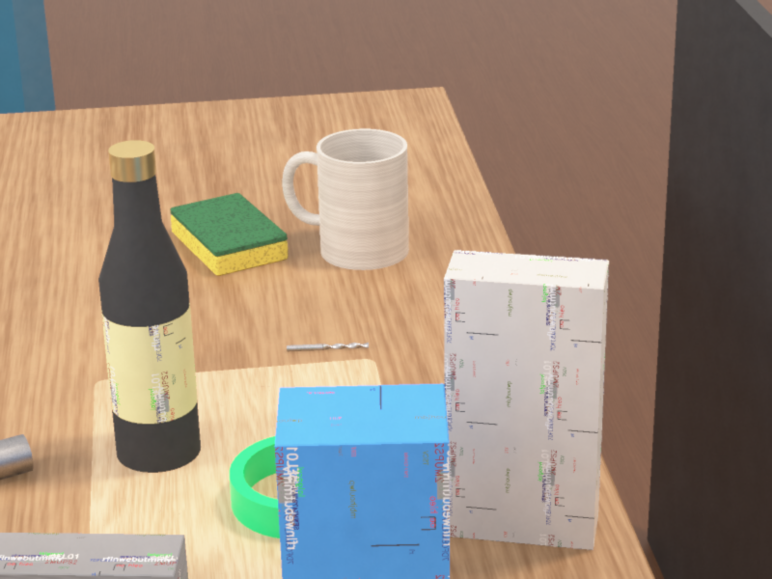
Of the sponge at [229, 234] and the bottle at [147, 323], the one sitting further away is the sponge.
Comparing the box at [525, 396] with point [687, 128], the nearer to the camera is the box at [525, 396].
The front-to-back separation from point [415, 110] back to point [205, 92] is one hundred eighty-two centimetres.
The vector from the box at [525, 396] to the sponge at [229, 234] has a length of forty-nine centimetres.
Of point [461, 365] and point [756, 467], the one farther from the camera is point [756, 467].
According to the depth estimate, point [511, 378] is one hundred eleven centimetres from the camera.
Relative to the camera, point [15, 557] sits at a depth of one hundred ten centimetres.
